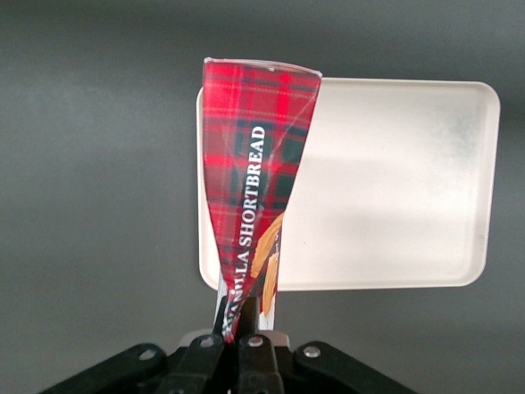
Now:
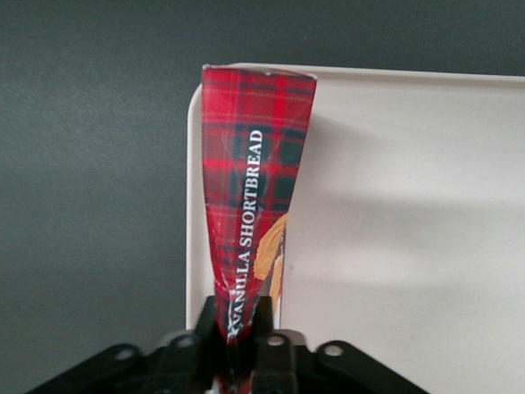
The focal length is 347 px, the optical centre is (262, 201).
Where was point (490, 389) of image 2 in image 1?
[366, 250]
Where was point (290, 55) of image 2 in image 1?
hidden
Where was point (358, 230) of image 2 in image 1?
hidden
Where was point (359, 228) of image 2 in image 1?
hidden
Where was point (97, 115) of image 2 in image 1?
[146, 103]
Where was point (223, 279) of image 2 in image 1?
moved
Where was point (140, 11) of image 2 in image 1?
[168, 47]
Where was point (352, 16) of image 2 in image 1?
[280, 48]
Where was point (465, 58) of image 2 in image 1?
[341, 69]
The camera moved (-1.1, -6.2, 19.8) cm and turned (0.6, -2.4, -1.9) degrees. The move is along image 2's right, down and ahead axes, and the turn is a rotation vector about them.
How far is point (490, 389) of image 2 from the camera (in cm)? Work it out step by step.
Match in image 1: (366, 250)
Lens distortion: small
Corrected for the turn = (366, 250) rotated by (-0.6, 2.4, 1.9) degrees = (380, 258)
Disparity in y = 258 - 389 = -131 px
Pixels from centre = 258 - 201 = 57 px
Depth = (focal length · move down - pixels from centre · move ahead) / disparity = (347 · (-6.2) - 57 · 19.8) / (-131) = (-2151.4 - 1128.6) / (-131) = -3280 / (-131) = 25.0 cm
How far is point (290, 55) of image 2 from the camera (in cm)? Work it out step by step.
Match in image 1: hidden, so can't triangulate
Estimated depth ≈ 21.8 cm
